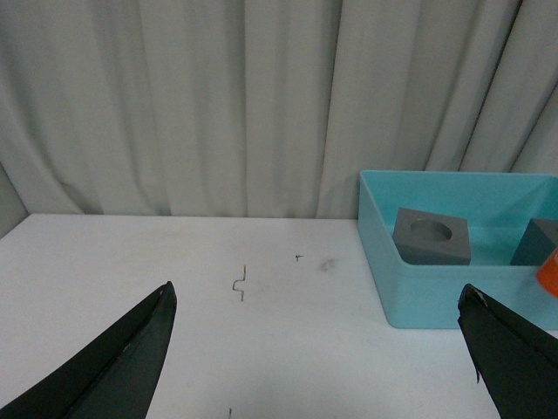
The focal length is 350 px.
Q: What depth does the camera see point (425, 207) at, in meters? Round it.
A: 0.57 m
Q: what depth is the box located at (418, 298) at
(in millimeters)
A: 373 mm
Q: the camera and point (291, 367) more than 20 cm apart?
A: yes
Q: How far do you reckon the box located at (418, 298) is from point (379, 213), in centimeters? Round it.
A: 12 cm
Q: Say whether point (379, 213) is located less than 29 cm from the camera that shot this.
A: no
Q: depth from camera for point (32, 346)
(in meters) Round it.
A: 0.38 m
